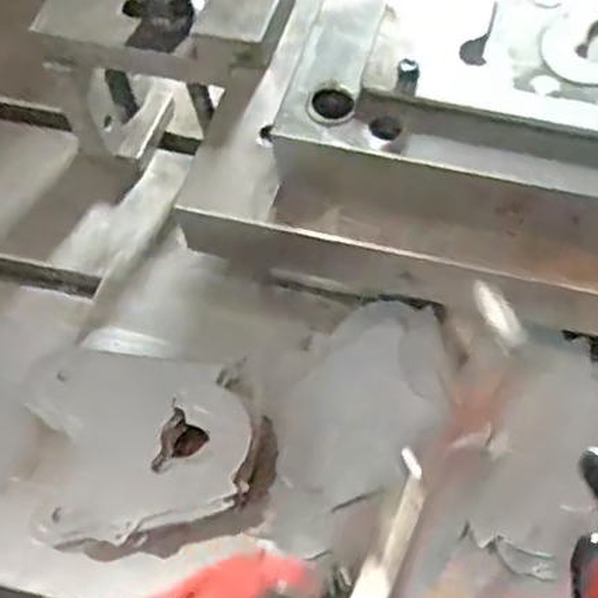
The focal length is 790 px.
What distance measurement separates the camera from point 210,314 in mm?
644

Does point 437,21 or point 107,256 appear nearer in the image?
point 437,21

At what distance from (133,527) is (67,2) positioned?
377 mm

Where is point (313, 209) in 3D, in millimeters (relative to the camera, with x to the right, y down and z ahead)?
(10, -57, 515)

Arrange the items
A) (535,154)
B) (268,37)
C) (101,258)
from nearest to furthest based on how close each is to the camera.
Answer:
(535,154) < (268,37) < (101,258)

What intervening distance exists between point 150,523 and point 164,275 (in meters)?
0.222

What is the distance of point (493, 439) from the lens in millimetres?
526

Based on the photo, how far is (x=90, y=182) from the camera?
728 millimetres

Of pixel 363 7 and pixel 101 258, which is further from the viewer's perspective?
pixel 101 258

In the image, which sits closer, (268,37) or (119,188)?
(268,37)

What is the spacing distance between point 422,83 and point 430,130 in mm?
33

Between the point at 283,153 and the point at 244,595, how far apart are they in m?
0.299

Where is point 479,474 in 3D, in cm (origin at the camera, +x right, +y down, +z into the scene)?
(12.4, 12.0, 52.2)

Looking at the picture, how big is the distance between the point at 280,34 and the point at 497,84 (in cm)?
16.8

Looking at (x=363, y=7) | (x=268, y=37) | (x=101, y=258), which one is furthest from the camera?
(x=101, y=258)

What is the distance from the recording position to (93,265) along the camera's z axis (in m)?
0.663

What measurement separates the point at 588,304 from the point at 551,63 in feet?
0.504

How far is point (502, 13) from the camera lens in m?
0.507

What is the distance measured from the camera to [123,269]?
0.660 meters

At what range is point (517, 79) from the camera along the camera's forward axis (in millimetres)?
483

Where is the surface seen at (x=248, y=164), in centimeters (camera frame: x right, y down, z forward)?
(-3.1, -8.5, 52.6)

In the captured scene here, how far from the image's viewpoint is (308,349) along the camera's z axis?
1.995ft

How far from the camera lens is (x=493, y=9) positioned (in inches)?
20.01
